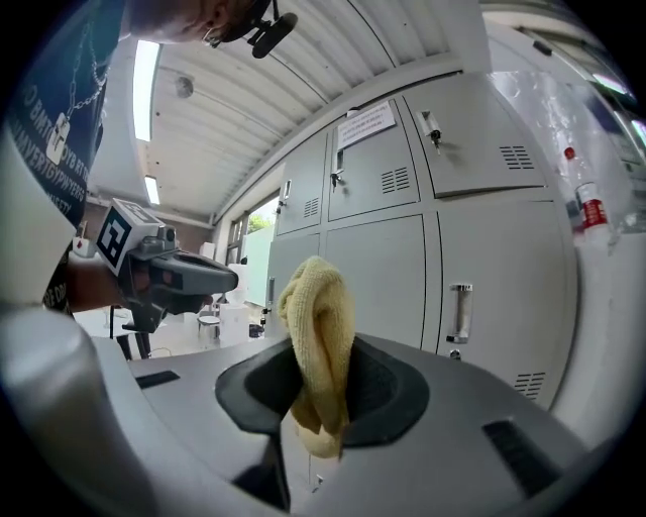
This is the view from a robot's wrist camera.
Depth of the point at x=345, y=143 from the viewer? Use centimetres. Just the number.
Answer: 46.1
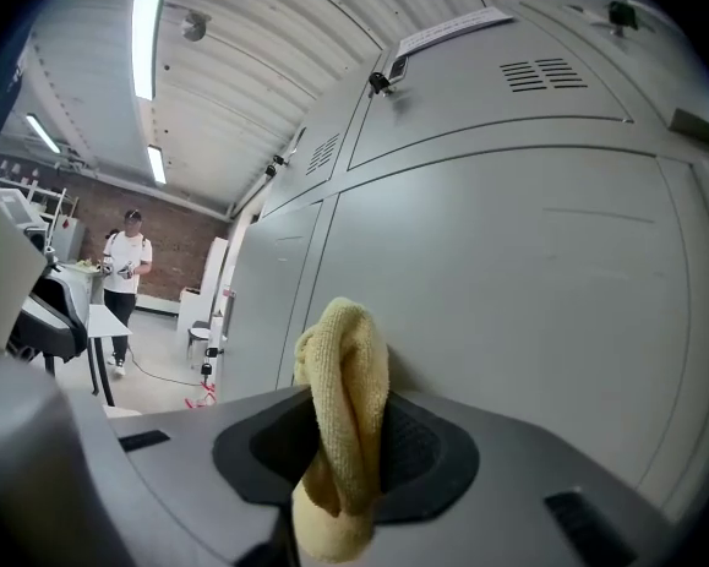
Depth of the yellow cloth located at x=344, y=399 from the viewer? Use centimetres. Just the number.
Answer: 7.4
